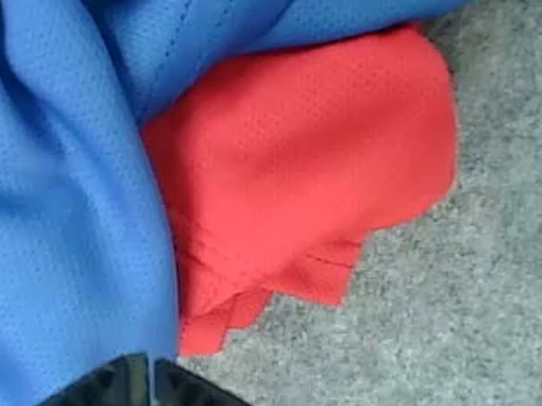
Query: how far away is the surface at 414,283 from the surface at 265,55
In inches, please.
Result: 3 in.
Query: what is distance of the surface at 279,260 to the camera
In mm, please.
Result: 169 mm.
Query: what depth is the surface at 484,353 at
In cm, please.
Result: 22 cm.
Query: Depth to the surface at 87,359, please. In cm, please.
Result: 15 cm.
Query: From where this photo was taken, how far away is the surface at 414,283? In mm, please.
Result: 215 mm.
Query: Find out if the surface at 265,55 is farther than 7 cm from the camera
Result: Yes.
